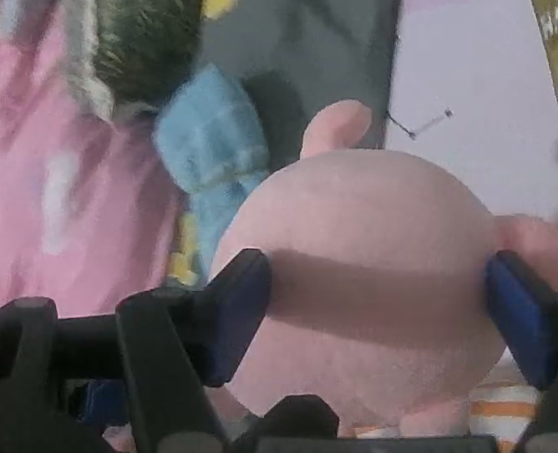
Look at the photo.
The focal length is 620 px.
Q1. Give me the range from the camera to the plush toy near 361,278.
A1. 13.3 cm

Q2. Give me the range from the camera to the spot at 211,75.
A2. 37.0 cm

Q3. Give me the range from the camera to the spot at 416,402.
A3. 13.6 cm

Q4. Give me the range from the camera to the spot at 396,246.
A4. 13.2 cm

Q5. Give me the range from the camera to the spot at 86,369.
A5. 9.1 cm

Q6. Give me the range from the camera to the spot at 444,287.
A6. 13.0 cm

